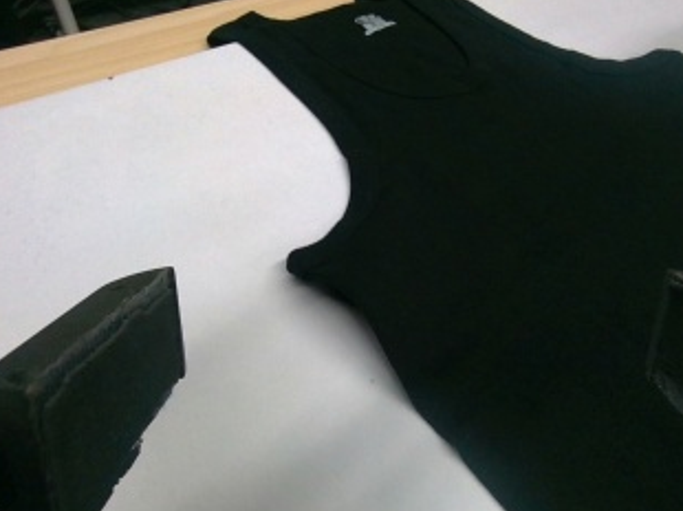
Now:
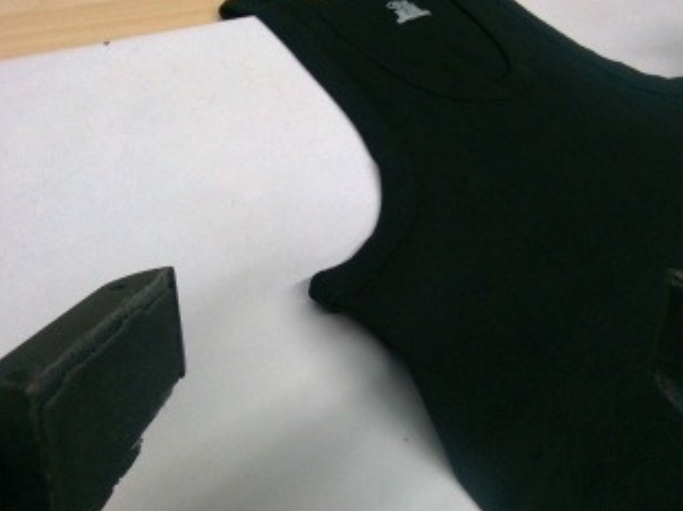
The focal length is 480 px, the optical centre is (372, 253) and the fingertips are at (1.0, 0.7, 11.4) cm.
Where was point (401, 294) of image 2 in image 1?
[366, 264]
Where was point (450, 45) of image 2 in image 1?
[413, 49]
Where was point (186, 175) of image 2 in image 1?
[181, 181]
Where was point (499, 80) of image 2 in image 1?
[458, 77]
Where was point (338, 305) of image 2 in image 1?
[310, 274]
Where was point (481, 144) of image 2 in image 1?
[440, 134]
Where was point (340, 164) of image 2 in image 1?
[314, 161]
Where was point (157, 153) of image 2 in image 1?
[157, 165]
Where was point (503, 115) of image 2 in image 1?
[461, 108]
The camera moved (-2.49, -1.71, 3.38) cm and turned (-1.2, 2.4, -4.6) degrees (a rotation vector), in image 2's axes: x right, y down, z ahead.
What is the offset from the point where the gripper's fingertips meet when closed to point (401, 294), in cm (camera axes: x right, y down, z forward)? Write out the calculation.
Same point in image 1: (366, 264)
Lens distortion: small
Without the rotation = (366, 264) rotated by (1.2, -2.4, 4.6) degrees = (345, 253)
Parallax in x = 345 − 401 = -56 px
Pixels from centre = 345 − 372 = -27 px
Depth = (focal length × move right − pixels from centre × move ahead) ÷ parallax = (480 × (-2.49) − (-27) × 3.38) ÷ (-56) = (-1195.2 − (-91.26)) ÷ (-56) = -1103.94 ÷ (-56) = 19.7 cm
Right of the camera = (x − centre x) × depth ÷ focal length = (401 − 372) × 19.7 ÷ 480 = 1.2 cm
Down from the camera = (y − centre y) × depth ÷ focal length = (294 − 253) × 19.7 ÷ 480 = 1.7 cm
Offset = (right, down, depth) − fingertips = (1.2, 1.7, 19.7) − (1.0, 0.7, 11.4) = (0.2, 1.0, 8.3) cm
Between the fingers? no
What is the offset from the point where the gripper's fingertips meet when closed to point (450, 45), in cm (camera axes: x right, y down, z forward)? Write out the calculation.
Same point in image 1: (413, 49)
Lens distortion: small
Without the rotation = (413, 49) rotated by (1.2, -2.4, 4.6) degrees = (410, 41)
Parallax in x = 410 − 450 = -40 px
Pixels from centre = 410 − 372 = 38 px
Depth = (focal length × move right − pixels from centre × move ahead) ÷ parallax = (480 × (-2.49) − 38 × 3.38) ÷ (-40) = (-1195.2 − 128.44) ÷ (-40) = -1323.64 ÷ (-40) = 33.1 cm
Right of the camera = (x − centre x) × depth ÷ focal length = (450 − 372) × 33.1 ÷ 480 = 5.4 cm
Down from the camera = (y − centre y) × depth ÷ focal length = (45 − 253) × 33.1 ÷ 480 = -14.3 cm
Offset = (right, down, depth) − fingertips = (5.4, -14.3, 33.1) − (1.0, 0.7, 11.4) = (4.4, -15.0, 21.7) cm
Between the fingers? no
